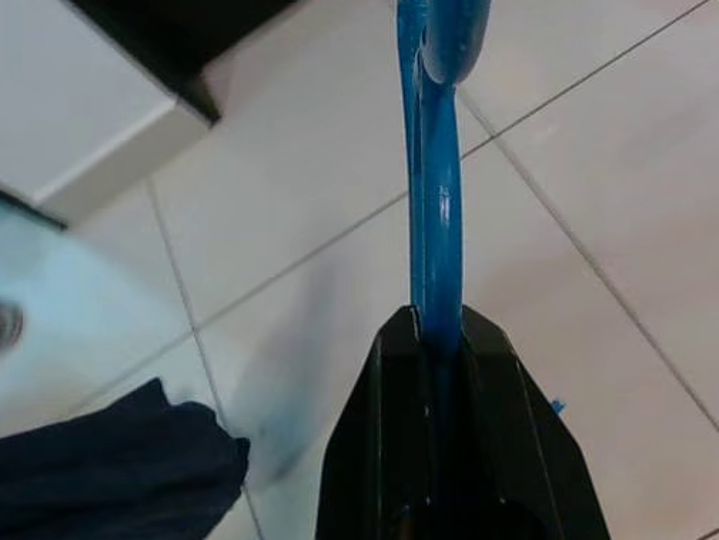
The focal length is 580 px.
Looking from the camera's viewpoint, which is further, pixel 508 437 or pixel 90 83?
pixel 90 83

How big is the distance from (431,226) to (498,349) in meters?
0.022

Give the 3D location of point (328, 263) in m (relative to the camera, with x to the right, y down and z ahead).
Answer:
(-0.045, -0.010, 0.866)

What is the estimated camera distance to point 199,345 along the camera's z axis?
0.912 m

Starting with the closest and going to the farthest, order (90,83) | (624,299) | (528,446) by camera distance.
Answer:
(528,446) → (624,299) → (90,83)

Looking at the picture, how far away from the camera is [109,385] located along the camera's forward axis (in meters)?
0.948

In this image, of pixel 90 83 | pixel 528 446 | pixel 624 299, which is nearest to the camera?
pixel 528 446

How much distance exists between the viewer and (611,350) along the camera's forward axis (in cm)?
69.0

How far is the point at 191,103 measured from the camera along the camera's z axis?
101.8 centimetres

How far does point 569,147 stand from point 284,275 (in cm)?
45.7

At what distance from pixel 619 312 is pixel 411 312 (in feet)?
2.255

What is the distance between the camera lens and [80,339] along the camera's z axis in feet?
3.283

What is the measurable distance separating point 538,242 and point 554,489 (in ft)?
2.414

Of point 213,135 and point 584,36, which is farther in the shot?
point 213,135

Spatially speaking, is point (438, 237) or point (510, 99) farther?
point (510, 99)

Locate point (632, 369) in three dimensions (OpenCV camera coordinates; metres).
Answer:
(0.325, 0.118, 0.675)

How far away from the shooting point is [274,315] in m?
0.879

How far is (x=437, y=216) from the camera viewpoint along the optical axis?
78 mm

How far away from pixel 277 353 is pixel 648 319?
1.662 feet

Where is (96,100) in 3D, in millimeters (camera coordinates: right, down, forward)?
(-431, -278, 957)

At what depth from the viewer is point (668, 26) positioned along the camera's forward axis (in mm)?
789

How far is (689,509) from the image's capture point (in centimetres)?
61.5

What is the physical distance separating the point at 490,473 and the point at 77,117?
3.488ft
